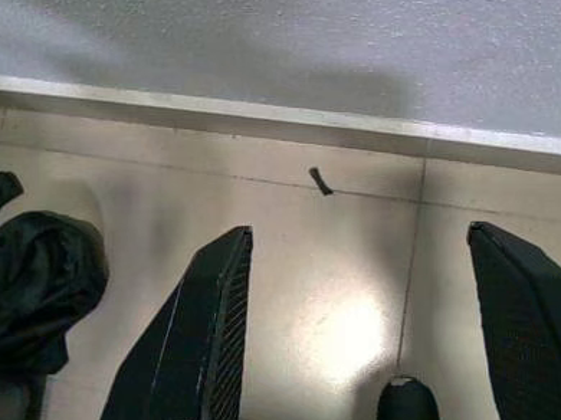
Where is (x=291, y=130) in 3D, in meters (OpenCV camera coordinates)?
(0.012, -0.094, 0.676)

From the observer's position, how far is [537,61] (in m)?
0.403

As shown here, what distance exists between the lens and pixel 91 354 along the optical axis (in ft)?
2.495

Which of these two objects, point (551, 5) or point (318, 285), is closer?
point (551, 5)

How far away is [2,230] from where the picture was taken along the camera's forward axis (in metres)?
0.755

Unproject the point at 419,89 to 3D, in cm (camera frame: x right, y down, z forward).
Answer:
(12.2, -10.6, 50.4)

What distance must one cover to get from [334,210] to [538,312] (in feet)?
2.110

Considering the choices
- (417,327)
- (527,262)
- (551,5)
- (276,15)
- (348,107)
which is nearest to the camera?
(527,262)

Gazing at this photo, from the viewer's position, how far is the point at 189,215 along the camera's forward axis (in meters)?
0.757

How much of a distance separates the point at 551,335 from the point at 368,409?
2.142 ft

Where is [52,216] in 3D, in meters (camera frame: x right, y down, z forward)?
(-0.289, 0.007, 0.748)

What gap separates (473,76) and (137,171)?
0.475 m

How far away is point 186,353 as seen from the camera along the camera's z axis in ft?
0.256

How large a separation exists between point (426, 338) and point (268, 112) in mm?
320

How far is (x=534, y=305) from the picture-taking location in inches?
3.27

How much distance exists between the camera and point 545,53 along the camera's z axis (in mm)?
390

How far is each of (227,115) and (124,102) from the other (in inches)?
4.96

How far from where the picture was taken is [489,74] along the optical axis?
1.450 ft

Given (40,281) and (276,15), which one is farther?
(40,281)

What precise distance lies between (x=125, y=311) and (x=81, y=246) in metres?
0.100

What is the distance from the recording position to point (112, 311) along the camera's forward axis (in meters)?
0.762

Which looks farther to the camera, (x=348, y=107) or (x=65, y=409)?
(x=65, y=409)

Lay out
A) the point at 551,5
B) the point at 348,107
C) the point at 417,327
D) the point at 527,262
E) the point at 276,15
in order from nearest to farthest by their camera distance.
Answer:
1. the point at 527,262
2. the point at 551,5
3. the point at 276,15
4. the point at 348,107
5. the point at 417,327
